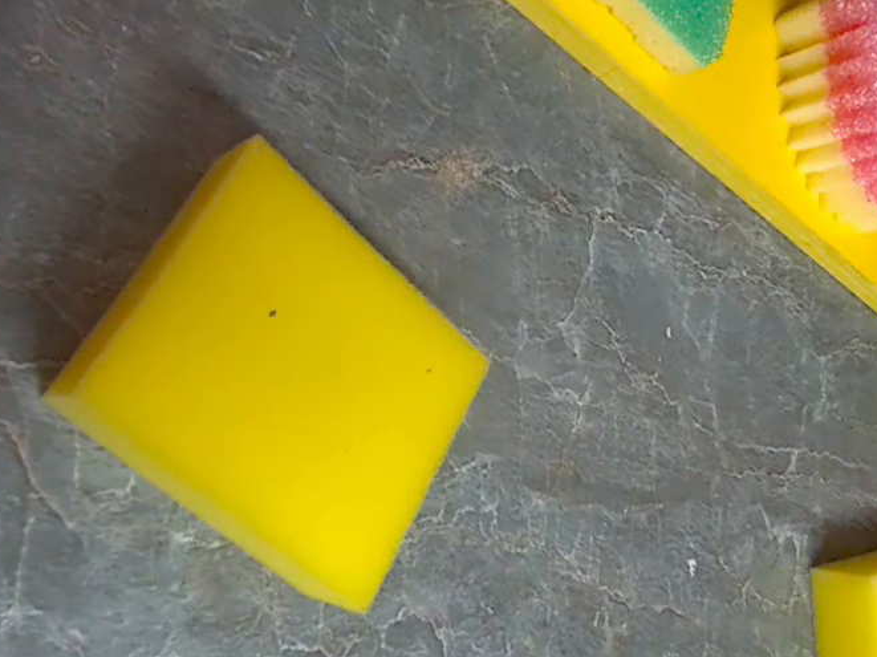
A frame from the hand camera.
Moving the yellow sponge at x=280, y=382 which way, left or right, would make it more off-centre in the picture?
Left
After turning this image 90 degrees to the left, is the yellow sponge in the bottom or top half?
Bottom
